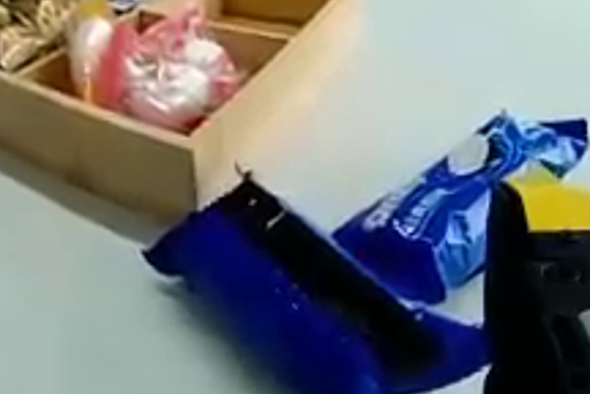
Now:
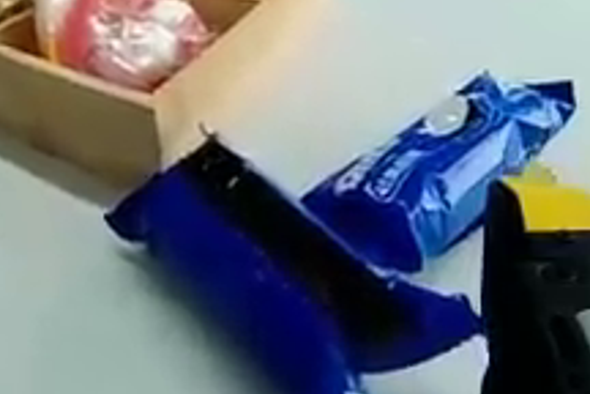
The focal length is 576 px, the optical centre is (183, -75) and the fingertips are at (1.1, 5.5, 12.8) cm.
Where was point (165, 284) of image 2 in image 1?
[202, 317]
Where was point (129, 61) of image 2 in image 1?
[163, 101]
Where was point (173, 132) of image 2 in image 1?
[209, 172]
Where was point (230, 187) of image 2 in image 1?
[269, 227]
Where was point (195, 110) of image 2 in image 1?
[230, 150]
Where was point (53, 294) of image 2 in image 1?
[87, 324]
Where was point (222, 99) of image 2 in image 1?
[255, 139]
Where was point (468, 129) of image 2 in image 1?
[489, 168]
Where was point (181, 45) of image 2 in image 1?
[214, 85]
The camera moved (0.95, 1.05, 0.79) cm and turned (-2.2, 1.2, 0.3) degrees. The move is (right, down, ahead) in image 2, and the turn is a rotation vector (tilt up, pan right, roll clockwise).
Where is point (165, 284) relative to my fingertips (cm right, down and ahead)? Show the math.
Match in image 1: (202, 317)
Lens distortion: too large to triangulate
Depth: about 16.3 cm
Right of the camera: about -0.6 cm
Down from the camera: about 11.8 cm
From the fingertips = (right, down, depth) - fingertips = (-0.6, 11.8, 16.3) - (1.1, 5.5, 12.8) = (-1.7, 6.3, 3.5) cm
Would the fingertips close on that exact spot? no
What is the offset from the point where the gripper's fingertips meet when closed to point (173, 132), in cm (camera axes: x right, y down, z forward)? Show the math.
Match in image 1: (209, 172)
Lens distortion: too large to triangulate
Depth: about 20.4 cm
Right of the camera: about -0.4 cm
Down from the camera: about 7.7 cm
From the fingertips = (right, down, depth) - fingertips = (-0.4, 7.7, 20.4) - (1.1, 5.5, 12.8) = (-1.5, 2.2, 7.6) cm
Would the fingertips close on that exact spot? no
